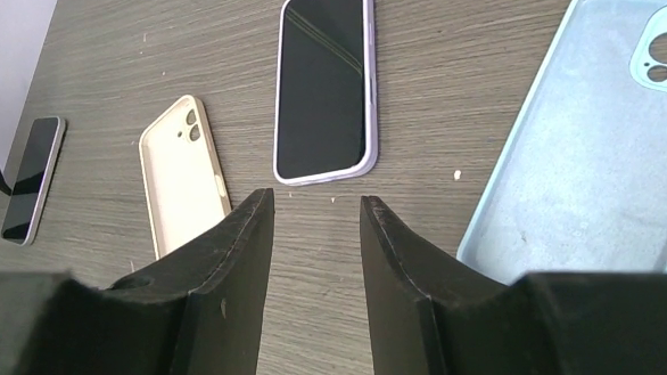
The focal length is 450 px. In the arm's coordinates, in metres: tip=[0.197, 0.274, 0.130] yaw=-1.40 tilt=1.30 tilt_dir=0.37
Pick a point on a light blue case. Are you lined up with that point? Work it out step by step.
Light blue case: at (585, 193)
Going straight down, the gripper lands at: (440, 253)
Gap right in the image ≈ 0.073 m
Gap up in the image ≈ 0.021 m
Image right, in the arm's axes = (cos(yaw), sin(yaw)) = (cos(-1.40), sin(-1.40)) = (0.170, -0.985)
Image up, in the arm's axes = (-sin(yaw), cos(yaw)) = (0.985, 0.170)
Move = gap right × image right + gap up × image up = 0.073 × (0.170, -0.985) + 0.021 × (0.985, 0.170) = (0.033, -0.068) m
New position = tip + move = (0.197, 0.274) + (0.033, -0.068) = (0.230, 0.206) m
Length of the move = √(0.033² + (-0.068)²) = 0.076 m
Lined up (within 0.02 m)? 0.076 ≥ 0.02, so no
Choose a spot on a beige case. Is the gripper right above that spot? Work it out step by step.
Beige case: at (188, 201)
Going straight down, the gripper lands at: (440, 253)
Gap right in the image ≈ -0.201 m
Gap up in the image ≈ 0.055 m
Image right, in the arm's axes = (cos(yaw), sin(yaw)) = (cos(-1.40), sin(-1.40)) = (0.170, -0.985)
Image up, in the arm's axes = (-sin(yaw), cos(yaw)) = (0.985, 0.170)
Move = gap right × image right + gap up × image up = -0.201 × (0.170, -0.985) + 0.055 × (0.985, 0.170) = (0.020, 0.207) m
New position = tip + move = (0.197, 0.274) + (0.020, 0.207) = (0.217, 0.481) m
Length of the move = √(0.020² + 0.207²) = 0.208 m
Lined up (within 0.02 m)? 0.208 ≥ 0.02, so no
